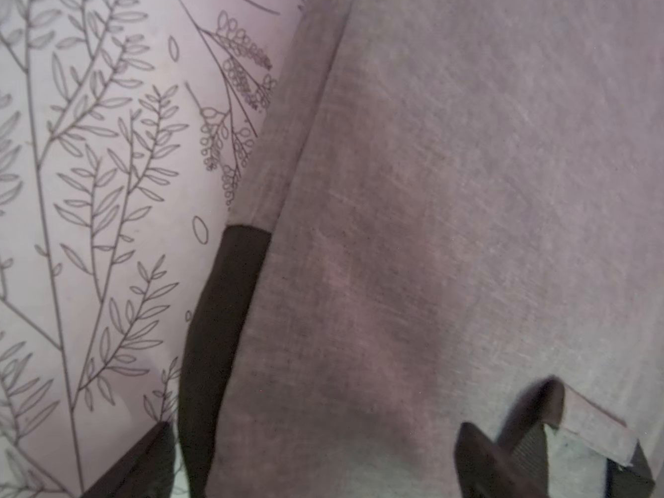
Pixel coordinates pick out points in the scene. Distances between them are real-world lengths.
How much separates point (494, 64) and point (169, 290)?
0.121 metres

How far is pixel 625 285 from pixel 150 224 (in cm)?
21.8

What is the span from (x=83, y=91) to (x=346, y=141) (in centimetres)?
7.0

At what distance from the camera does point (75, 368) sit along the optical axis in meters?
0.085

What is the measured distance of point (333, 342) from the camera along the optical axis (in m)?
0.104

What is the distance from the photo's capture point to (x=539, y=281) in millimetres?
130

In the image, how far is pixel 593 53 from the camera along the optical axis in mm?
138

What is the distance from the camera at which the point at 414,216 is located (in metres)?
0.103

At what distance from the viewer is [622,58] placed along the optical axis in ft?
0.494

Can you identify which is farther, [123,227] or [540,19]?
[540,19]

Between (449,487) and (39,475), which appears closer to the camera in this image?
(39,475)

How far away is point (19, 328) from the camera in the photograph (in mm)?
78

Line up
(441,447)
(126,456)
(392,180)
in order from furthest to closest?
(441,447) > (392,180) > (126,456)

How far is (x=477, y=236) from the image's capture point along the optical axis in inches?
4.40

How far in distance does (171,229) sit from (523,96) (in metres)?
0.123

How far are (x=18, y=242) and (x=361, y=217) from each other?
8.8cm

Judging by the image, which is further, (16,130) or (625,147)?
(625,147)

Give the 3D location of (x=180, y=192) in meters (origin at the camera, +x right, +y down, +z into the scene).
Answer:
(-0.045, -0.016, 0.095)

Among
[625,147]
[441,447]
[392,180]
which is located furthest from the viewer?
[625,147]

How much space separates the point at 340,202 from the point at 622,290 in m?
0.165

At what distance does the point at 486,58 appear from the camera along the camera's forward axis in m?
0.107

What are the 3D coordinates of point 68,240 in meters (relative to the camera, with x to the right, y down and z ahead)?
(-0.068, -0.002, 0.082)

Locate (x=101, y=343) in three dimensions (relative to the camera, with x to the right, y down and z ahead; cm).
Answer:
(-6.2, 2.4, 8.7)
